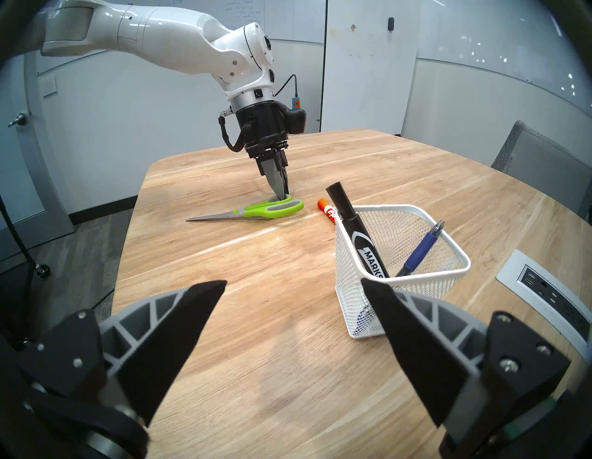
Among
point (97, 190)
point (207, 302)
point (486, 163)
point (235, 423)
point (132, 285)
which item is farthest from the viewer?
point (486, 163)

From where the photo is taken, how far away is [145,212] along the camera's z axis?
0.411 m

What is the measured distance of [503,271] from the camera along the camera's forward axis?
11.51 inches

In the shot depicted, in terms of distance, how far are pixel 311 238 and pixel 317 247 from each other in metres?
0.023

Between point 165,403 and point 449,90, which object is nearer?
point 165,403

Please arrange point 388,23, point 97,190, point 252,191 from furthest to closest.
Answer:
1. point 388,23
2. point 97,190
3. point 252,191

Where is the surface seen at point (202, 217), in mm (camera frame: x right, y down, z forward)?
(-161, -10, 394)

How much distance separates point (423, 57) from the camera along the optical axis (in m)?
2.122

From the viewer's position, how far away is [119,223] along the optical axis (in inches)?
64.25

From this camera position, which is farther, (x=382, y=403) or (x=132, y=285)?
(x=132, y=285)

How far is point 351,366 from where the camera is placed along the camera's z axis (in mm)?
200

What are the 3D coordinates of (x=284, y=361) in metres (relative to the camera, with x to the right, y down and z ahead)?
(-0.007, 0.132, 0.204)

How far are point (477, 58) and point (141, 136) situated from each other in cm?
306.2

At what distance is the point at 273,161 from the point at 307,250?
16.4 cm

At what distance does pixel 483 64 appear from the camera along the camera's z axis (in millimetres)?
1637

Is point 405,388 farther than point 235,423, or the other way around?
point 405,388

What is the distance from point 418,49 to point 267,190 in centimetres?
287.7

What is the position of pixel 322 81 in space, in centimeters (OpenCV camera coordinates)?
(26.1, -122.5, 185.2)

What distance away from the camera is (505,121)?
1658mm

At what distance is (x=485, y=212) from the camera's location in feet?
1.421

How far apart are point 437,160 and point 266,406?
79.9 centimetres

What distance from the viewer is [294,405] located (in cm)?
17.2

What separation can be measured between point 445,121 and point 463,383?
2.879m
